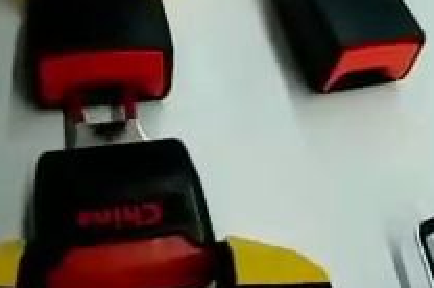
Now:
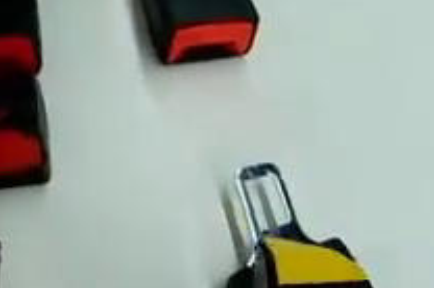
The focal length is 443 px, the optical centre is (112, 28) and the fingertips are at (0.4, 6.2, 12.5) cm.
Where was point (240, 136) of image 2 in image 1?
[409, 179]
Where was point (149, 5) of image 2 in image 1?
[297, 19]
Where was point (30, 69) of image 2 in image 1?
[156, 94]
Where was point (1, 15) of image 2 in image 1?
[111, 22]
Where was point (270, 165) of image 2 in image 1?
out of view
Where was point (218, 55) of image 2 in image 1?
[373, 80]
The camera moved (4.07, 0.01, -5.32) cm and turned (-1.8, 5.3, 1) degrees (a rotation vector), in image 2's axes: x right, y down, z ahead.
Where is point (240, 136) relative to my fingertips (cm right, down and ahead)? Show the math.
In image 1: (409, 179)
Lens distortion: too large to triangulate
Depth ≈ 20.3 cm
Right of the camera ≈ 6.2 cm
Down from the camera ≈ 5.2 cm
Offset = (right, down, depth) − fingertips = (6.2, 5.2, 20.3) − (0.4, 6.2, 12.5) = (5.8, -1.0, 7.8) cm
Between the fingers? no
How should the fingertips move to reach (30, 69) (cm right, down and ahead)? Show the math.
In image 1: (156, 94)
Lens distortion: small
With the camera's turn undone = (156, 94) rotated by (1.8, -5.3, -1) degrees = (116, 79)
Parallax in x = 116 − 30 = 86 px
Pixels from centre = 116 − 112 = 4 px
Depth = (focal length × move right − pixels from centre × move ahead) / parallax = (443 × 4.07 − 4 × (-5.32)) / 86 = (1803.01 − (-21.28)) / 86 = 1824.29 / 86 = 21.2 cm
Right of the camera = (x − centre x) × depth / focal length = (30 − 112) × 21.2 / 443 = -3.9 cm
Down from the camera = (y − centre y) × depth / focal length = (69 − 28) × 21.2 / 443 = 2.0 cm
Offset = (right, down, depth) − fingertips = (-3.9, 2.0, 21.2) − (0.4, 6.2, 12.5) = (-4.3, -4.2, 8.7) cm
Between the fingers? no
